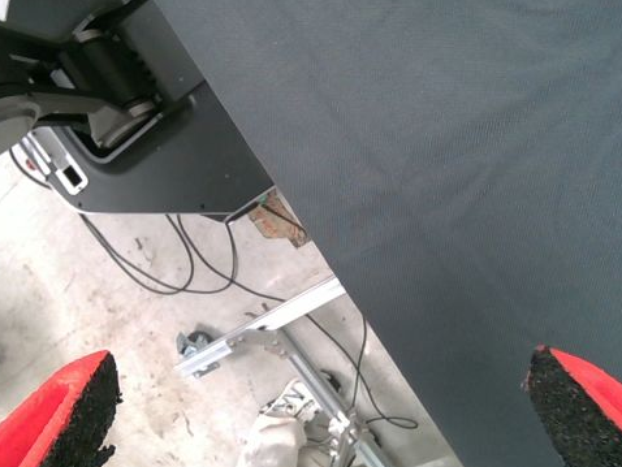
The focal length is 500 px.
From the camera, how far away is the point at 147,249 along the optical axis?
147.0 cm

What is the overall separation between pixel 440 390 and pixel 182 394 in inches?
60.34

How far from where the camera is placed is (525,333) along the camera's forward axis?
0.809 ft

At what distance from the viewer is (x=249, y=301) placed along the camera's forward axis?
143.1 centimetres

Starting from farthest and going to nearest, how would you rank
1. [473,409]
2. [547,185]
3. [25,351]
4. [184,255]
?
[25,351]
[184,255]
[473,409]
[547,185]

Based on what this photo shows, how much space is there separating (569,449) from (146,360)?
1.71 metres

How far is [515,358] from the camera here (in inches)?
9.92

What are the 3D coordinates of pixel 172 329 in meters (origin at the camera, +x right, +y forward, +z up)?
(-0.437, 1.554, -0.304)

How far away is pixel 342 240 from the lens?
252mm

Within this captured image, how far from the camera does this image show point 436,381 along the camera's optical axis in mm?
267

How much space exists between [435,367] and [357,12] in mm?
176

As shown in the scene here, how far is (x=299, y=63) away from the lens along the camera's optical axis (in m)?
0.23

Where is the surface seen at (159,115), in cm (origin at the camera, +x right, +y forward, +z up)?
(-27.2, 88.7, 21.2)

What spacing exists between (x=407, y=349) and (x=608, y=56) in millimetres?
157

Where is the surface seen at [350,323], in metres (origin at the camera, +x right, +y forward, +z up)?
(0.106, 1.363, -0.243)

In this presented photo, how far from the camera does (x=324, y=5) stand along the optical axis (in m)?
0.22

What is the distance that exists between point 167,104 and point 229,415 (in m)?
1.09

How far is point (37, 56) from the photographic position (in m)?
0.71

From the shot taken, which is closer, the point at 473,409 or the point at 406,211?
the point at 406,211

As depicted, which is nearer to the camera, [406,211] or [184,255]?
[406,211]

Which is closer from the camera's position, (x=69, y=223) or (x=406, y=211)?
(x=406, y=211)

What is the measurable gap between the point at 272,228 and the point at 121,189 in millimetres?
441

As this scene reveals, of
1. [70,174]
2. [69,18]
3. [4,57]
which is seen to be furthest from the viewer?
[70,174]
